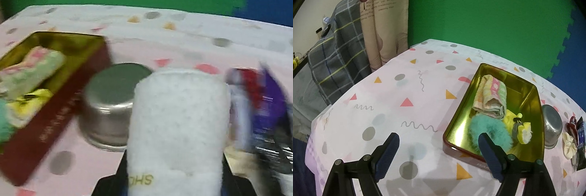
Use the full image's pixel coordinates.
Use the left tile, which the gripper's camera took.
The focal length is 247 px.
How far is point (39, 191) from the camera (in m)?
0.218
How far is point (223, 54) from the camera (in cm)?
37.7
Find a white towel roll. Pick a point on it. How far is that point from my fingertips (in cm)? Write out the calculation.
Where the fingertips would meet: at (175, 158), depth: about 12.9 cm
White towel roll: at (178, 142), depth: about 9.3 cm
Forward = object depth - fingertip depth = 9.3 - 12.9 = -3.6 cm
Right of the fingertips: about 0.1 cm
Down from the fingertips: about -1.7 cm
Distance = sqrt(forward^2 + right^2 + down^2) = sqrt((-3.6)^2 + 0.1^2 + (-1.7)^2) = 4.0 cm
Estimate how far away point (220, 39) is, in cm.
41.0
